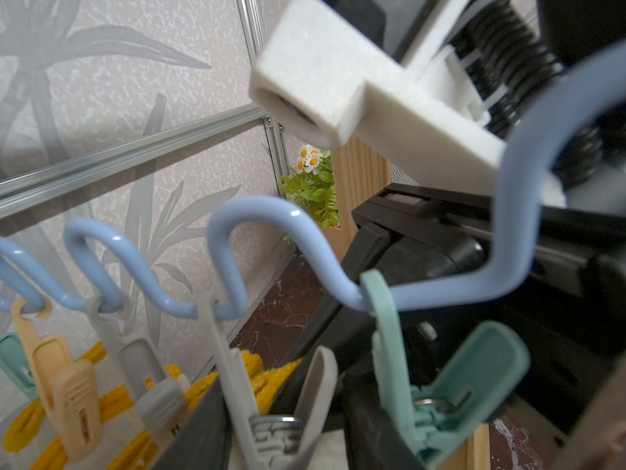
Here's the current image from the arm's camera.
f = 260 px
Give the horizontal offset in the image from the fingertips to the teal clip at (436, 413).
0.044 meters to the right.
